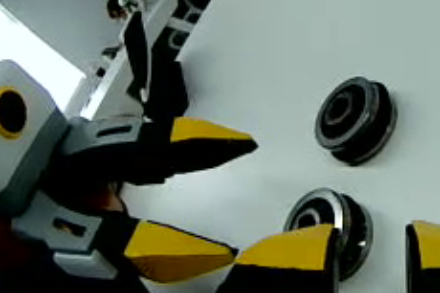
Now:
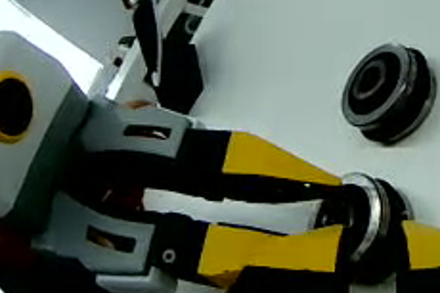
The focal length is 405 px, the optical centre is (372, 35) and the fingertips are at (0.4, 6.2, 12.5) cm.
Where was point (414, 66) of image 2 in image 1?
[377, 97]
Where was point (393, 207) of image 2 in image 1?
[354, 219]
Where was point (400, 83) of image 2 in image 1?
[365, 112]
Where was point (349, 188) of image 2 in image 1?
[317, 201]
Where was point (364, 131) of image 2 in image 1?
[332, 152]
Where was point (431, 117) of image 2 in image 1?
[391, 141]
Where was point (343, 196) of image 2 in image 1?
[312, 206]
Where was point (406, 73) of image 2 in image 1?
[370, 104]
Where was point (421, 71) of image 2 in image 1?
[383, 102]
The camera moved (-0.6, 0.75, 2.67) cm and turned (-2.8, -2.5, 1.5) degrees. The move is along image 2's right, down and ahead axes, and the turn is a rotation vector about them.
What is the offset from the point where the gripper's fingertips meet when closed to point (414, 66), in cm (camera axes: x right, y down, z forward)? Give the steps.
Match in image 1: (377, 97)
Lens distortion: small
With the camera's turn undone = (377, 97) rotated by (2.8, 2.5, -1.5) degrees = (396, 77)
Disparity in x = 396 − 414 = -18 px
Pixels from centre = 396 − 372 = 24 px
Depth = (focal length × move right − pixels from centre × move ahead) / disparity = (405 × (-0.6) − 24 × 2.67) / (-18) = (-243 − 64.08) / (-18) = -307.08 / (-18) = 17.1 cm
Right of the camera = (x − centre x) × depth / focal length = (414 − 372) × 17.1 / 405 = 1.8 cm
Down from the camera = (y − centre y) × depth / focal length = (66 − 35) × 17.1 / 405 = 1.3 cm
From the fingertips = (right, down, depth) − fingertips = (1.8, 1.3, 17.1) − (0.4, 6.2, 12.5) = (1.4, -4.9, 4.6) cm
Would closing now pinch that exact spot? no
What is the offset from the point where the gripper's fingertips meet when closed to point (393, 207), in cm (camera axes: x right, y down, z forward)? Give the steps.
Match in image 1: (354, 219)
Lens distortion: too large to triangulate
Depth ≈ 13.7 cm
Right of the camera ≈ 0.7 cm
Down from the camera ≈ 6.2 cm
From the fingertips = (right, down, depth) − fingertips = (0.7, 6.2, 13.7) − (0.4, 6.2, 12.5) = (0.3, 0.0, 1.2) cm
Would closing now pinch that exact spot? maybe
